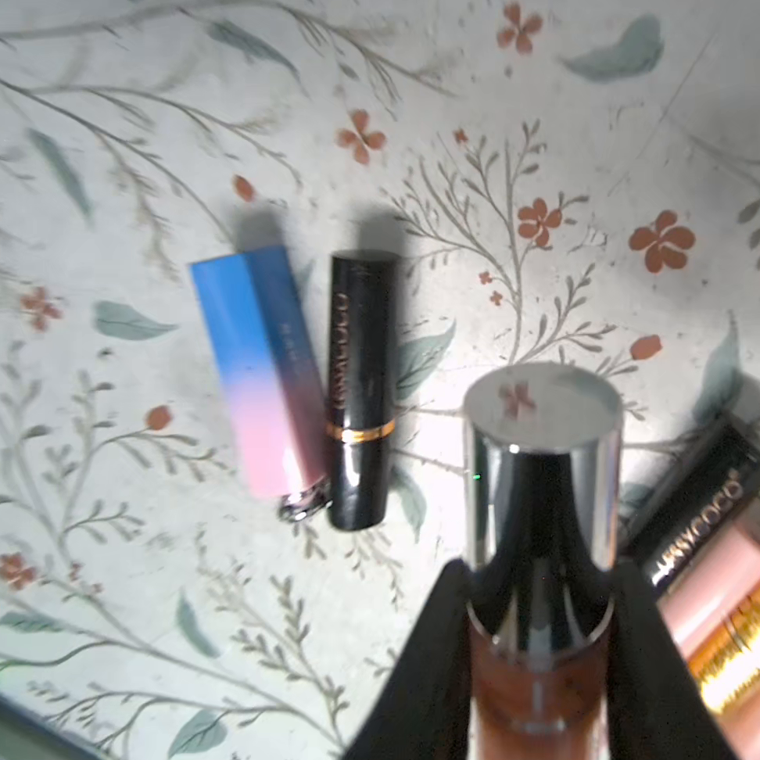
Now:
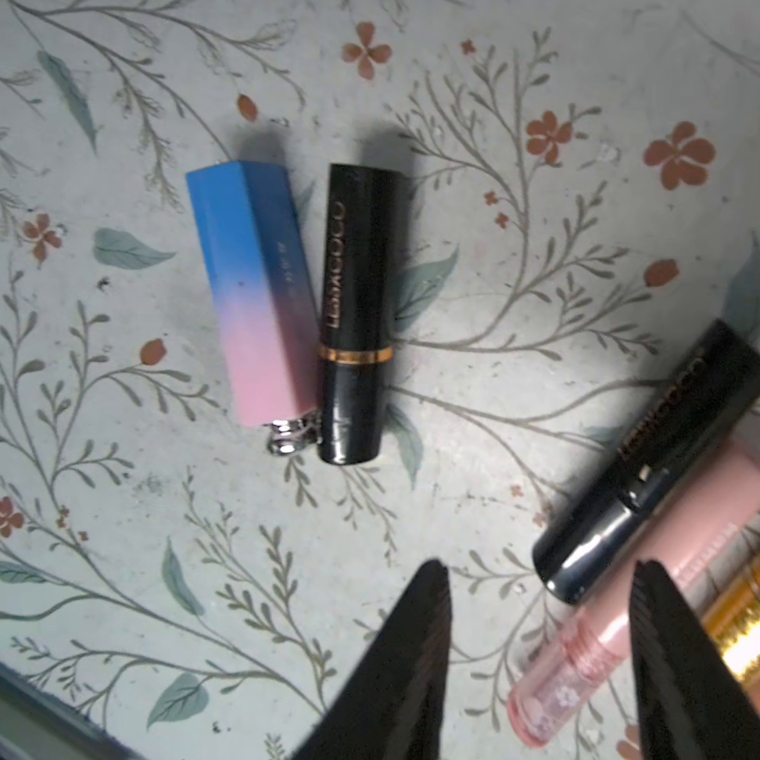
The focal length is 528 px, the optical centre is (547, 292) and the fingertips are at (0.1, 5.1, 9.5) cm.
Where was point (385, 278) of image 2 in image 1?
[386, 351]
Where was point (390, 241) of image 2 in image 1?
[390, 318]
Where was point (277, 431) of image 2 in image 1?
[288, 499]
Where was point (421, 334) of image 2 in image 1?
[422, 402]
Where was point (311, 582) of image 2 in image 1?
[322, 626]
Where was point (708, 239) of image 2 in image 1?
[689, 318]
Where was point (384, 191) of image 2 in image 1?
[383, 276]
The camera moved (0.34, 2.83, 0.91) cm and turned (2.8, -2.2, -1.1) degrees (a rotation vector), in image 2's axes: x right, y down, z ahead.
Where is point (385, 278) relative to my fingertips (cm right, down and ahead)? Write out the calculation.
Match in image 1: (386, 351)
Lens distortion: small
Without the rotation = (386, 351) rotated by (-2.8, 2.2, 1.1) degrees = (406, 374)
Shift in y = 374 - 278 = 96 px
Pixels from centre = 374 - 292 = 82 px
Depth = (focal length * move down - pixels from centre * move ahead) / shift = (528 * 2.83 - 82 * 0.91) / 96 = (1494.24 - 74.62) / 96 = 1419.62 / 96 = 14.8 cm
Right of the camera = (x - centre x) * depth / focal length = (385 - 547) * 14.8 / 528 = -4.5 cm
Down from the camera = (y - centre y) * depth / focal length = (278 - 292) * 14.8 / 528 = -0.4 cm
Offset = (right, down, depth) - fingertips = (-4.5, -0.4, 14.8) - (0.1, 5.1, 9.5) = (-4.6, -5.5, 5.3) cm
Between the fingers? no
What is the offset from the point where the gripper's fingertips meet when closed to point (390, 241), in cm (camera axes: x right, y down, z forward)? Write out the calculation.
Match in image 1: (390, 318)
Lens distortion: small
Without the rotation = (390, 318) rotated by (-2.8, 2.2, 1.1) degrees = (411, 341)
Shift in y = 341 - 241 = 100 px
Pixels from centre = 341 - 292 = 49 px
Depth = (focal length * move down - pixels from centre * move ahead) / shift = (528 * 2.83 - 49 * 0.91) / 100 = (1494.24 - 44.59) / 100 = 1449.65 / 100 = 14.5 cm
Right of the camera = (x - centre x) * depth / focal length = (390 - 547) * 14.5 / 528 = -4.3 cm
Down from the camera = (y - centre y) * depth / focal length = (241 - 292) * 14.5 / 528 = -1.4 cm
Offset = (right, down, depth) - fingertips = (-4.3, -1.4, 14.5) - (0.1, 5.1, 9.5) = (-4.4, -6.5, 5.0) cm
Between the fingers? no
